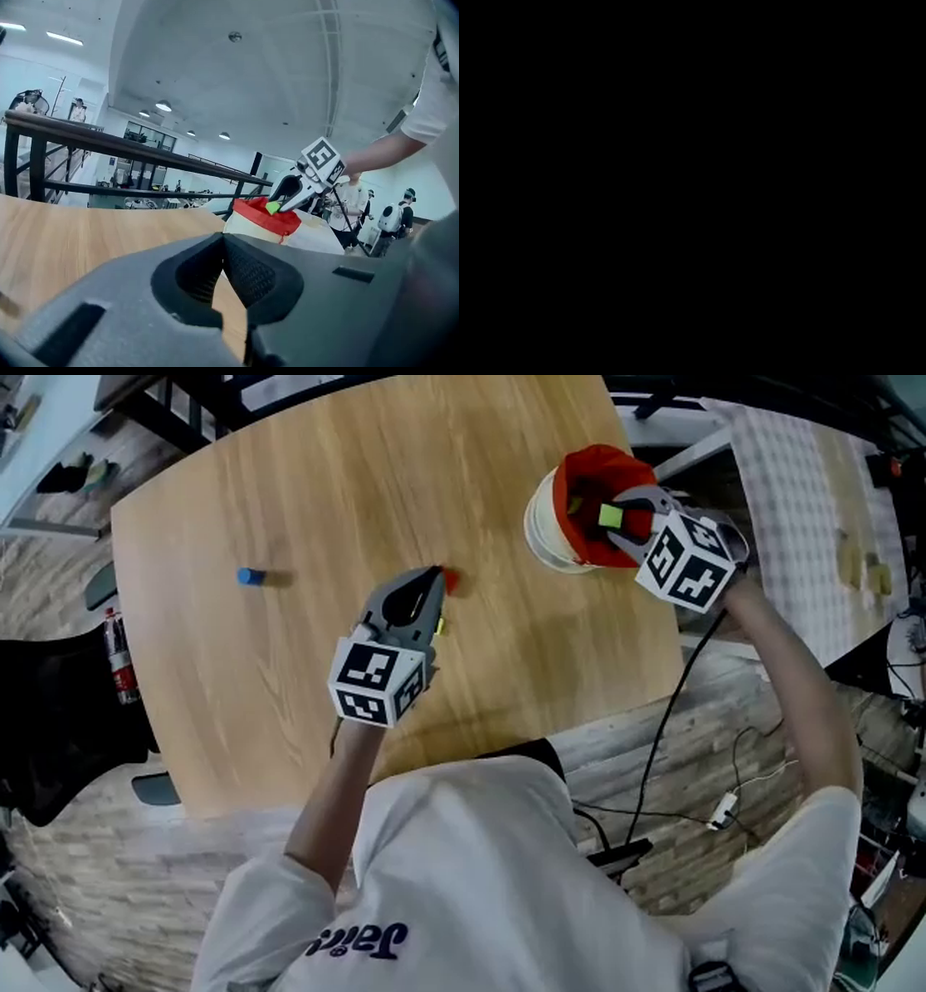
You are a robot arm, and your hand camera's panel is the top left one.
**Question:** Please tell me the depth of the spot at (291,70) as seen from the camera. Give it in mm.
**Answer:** 1974

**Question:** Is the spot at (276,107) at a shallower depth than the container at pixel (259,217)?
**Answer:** Nope

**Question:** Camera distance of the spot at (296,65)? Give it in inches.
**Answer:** 70.7

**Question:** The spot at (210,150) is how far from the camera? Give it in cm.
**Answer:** 658.8

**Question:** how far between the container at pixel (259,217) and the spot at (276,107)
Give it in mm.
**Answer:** 4400

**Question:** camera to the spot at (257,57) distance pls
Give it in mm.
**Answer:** 1891

